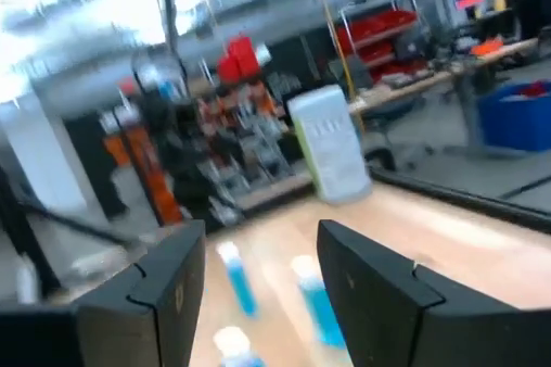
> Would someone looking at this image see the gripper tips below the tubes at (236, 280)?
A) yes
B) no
B)
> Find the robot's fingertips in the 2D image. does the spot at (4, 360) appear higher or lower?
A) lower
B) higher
A)
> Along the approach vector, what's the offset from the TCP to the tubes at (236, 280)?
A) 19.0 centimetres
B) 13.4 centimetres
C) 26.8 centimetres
C)
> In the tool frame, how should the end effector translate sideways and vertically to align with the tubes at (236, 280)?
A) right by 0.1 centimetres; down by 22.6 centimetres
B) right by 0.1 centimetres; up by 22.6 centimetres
A)
